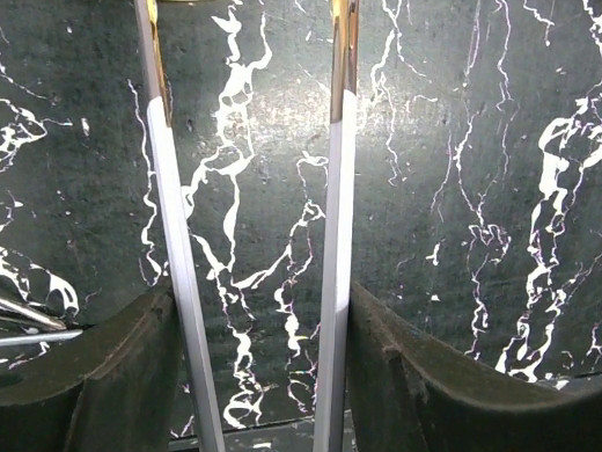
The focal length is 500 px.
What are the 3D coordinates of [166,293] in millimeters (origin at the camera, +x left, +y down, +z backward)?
(34, 17, -124)

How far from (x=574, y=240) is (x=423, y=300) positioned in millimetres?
108

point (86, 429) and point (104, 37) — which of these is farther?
point (104, 37)

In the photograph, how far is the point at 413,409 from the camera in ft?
0.239

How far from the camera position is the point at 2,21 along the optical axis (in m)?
0.210

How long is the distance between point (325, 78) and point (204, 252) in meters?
0.117

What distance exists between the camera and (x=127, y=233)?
0.890 feet

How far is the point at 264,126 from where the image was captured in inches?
10.21

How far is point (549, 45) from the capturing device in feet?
0.891

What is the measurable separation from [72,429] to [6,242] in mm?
237

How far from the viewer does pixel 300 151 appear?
270 mm

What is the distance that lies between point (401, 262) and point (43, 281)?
21.4cm

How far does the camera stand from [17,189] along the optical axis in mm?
246

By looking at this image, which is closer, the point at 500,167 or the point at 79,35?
the point at 79,35

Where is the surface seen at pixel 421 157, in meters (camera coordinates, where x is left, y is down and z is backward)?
(-0.068, -0.039, -0.287)

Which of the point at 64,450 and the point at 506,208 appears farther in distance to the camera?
the point at 506,208

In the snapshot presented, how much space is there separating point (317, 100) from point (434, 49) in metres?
0.065

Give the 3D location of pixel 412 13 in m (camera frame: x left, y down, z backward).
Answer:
(-0.054, -0.104, -0.248)

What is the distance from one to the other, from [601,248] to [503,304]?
0.074m

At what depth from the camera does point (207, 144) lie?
0.843 ft

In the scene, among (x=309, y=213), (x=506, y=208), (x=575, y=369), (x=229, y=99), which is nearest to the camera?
(x=229, y=99)

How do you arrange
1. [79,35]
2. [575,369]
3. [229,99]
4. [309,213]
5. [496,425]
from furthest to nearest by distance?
[575,369] → [309,213] → [229,99] → [79,35] → [496,425]

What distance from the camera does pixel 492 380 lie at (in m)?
0.076
